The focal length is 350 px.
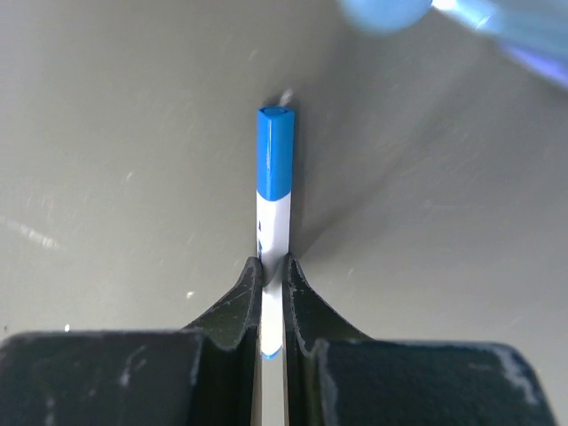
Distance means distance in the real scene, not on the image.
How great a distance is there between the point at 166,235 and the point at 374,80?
0.348ft

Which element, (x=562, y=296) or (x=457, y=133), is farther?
(x=562, y=296)

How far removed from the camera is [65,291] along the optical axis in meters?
0.184

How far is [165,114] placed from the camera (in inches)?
4.88

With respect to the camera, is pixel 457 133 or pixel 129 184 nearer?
pixel 457 133

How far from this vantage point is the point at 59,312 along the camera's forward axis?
7.67 inches

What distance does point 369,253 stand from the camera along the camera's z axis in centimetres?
14.7

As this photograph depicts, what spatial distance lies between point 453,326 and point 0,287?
0.238 metres

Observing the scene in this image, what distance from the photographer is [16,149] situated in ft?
0.456

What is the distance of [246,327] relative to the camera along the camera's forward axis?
7.5 cm

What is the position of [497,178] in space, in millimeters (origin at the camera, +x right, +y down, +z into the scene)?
(76, -13, 122)

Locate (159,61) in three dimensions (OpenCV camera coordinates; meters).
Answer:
(-0.041, -0.051, 0.114)

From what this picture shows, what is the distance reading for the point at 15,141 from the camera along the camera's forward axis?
137 millimetres

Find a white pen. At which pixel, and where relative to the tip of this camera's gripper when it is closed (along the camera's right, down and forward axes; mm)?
(275, 177), offset (1, -33, -29)

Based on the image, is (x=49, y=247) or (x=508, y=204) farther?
(x=49, y=247)

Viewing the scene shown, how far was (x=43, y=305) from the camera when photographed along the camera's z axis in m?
0.193

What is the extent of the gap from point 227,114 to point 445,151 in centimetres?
7.7

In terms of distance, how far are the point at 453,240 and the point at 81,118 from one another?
5.94 inches
